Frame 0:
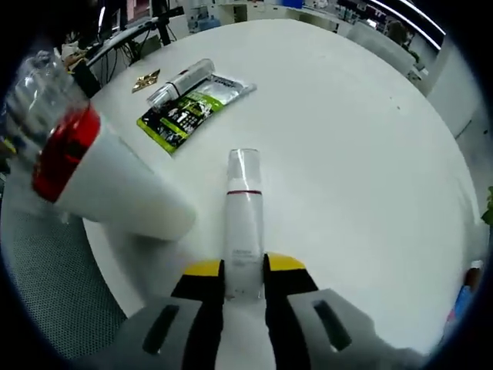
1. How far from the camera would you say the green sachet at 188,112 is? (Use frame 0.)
19.0 centimeters
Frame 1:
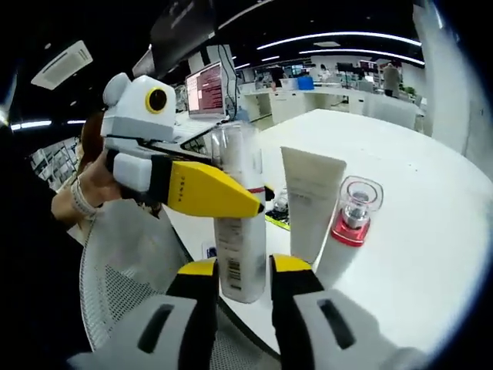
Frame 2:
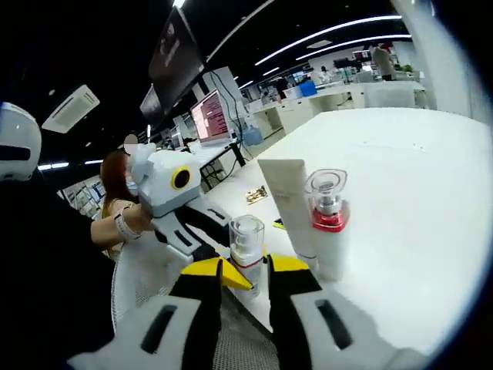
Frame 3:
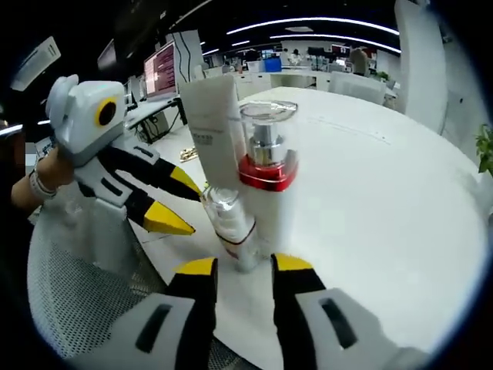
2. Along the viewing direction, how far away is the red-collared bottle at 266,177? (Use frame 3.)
10.1 centimeters
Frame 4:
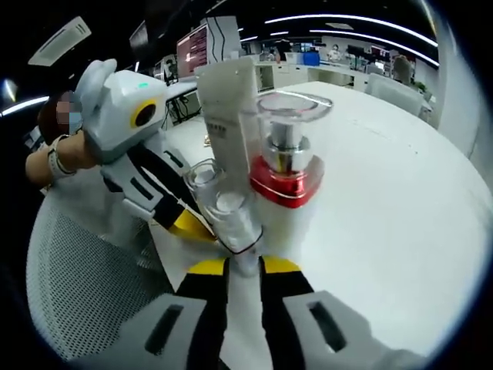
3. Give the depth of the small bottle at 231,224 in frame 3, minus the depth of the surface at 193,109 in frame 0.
-8.5 centimeters
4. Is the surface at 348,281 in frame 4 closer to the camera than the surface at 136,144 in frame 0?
Yes
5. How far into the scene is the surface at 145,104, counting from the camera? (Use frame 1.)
11.4 centimeters
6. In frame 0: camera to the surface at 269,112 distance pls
18.8 centimeters
